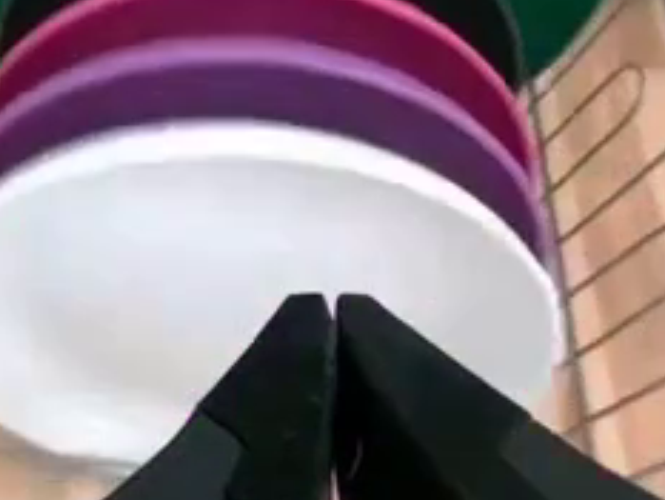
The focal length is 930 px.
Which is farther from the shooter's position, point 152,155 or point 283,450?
point 152,155

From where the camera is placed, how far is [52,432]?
0.28 meters

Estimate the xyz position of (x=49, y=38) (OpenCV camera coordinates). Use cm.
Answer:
(-8.2, -6.1, 25.5)

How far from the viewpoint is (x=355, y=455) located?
0.299 ft

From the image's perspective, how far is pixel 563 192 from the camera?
0.50 metres

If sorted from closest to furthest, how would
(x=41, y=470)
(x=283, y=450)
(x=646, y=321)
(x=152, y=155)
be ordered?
1. (x=283, y=450)
2. (x=152, y=155)
3. (x=41, y=470)
4. (x=646, y=321)

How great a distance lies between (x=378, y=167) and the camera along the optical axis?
21.9cm

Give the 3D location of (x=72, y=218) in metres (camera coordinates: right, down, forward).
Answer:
(-0.066, -0.008, 0.227)

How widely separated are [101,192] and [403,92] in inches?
3.18

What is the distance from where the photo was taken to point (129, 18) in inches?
9.73

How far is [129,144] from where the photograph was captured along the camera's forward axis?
0.22 meters

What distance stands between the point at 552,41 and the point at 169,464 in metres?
0.32

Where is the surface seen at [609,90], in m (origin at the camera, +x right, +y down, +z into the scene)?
(0.155, -0.092, 0.544)

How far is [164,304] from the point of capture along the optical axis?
9.65 inches

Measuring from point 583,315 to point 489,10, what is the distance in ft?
0.66

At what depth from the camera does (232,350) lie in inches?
10.04

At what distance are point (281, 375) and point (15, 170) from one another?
17.1 cm

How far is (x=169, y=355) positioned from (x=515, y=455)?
197 mm

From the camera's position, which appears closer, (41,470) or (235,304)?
(235,304)

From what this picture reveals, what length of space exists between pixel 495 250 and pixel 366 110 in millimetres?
47

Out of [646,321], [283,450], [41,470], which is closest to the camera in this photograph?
[283,450]

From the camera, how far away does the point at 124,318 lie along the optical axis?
24.9 cm

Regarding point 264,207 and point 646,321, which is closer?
point 264,207
